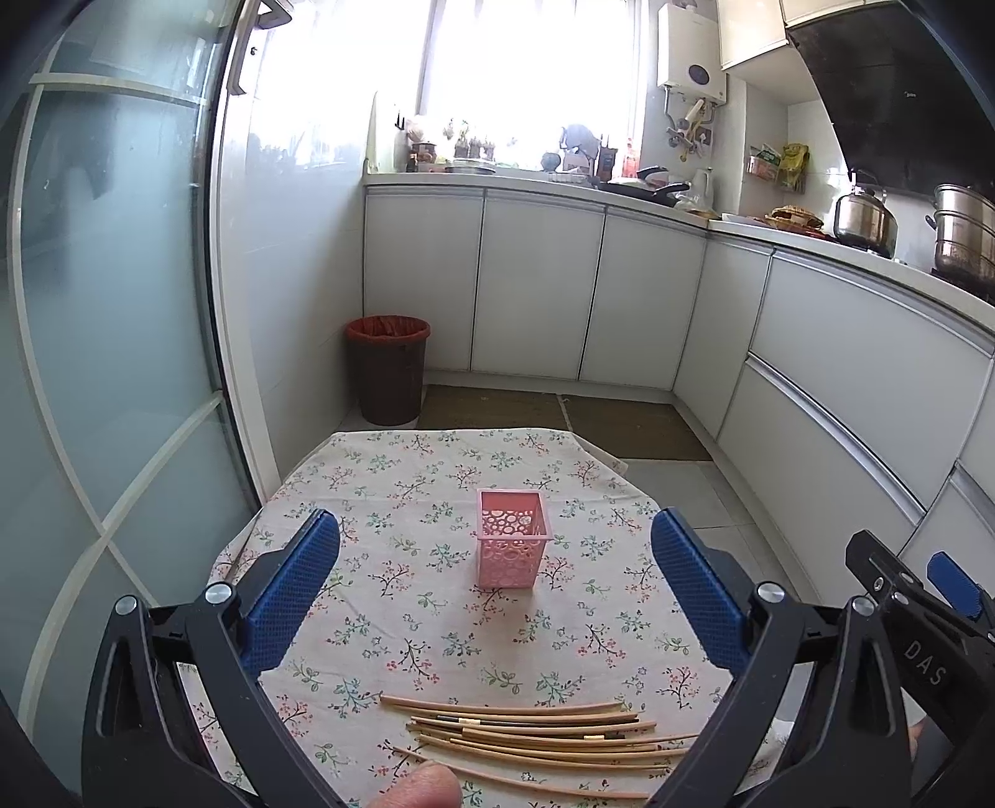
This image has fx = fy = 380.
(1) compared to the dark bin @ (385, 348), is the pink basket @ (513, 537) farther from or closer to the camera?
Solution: closer
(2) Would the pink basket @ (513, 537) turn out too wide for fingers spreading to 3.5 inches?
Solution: No
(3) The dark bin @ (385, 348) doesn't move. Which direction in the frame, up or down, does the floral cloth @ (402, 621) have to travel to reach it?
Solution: up
